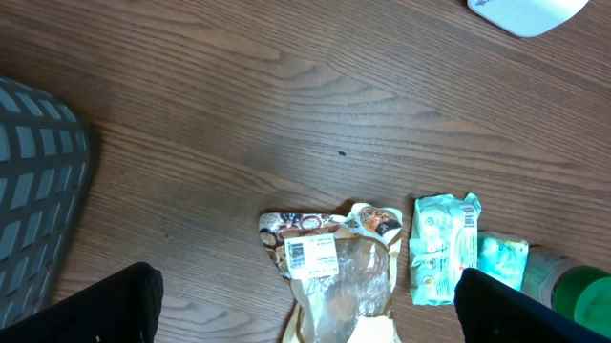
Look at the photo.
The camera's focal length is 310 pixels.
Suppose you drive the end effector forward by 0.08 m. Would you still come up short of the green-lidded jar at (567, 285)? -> Yes
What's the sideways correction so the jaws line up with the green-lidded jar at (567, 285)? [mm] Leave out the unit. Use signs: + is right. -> 257
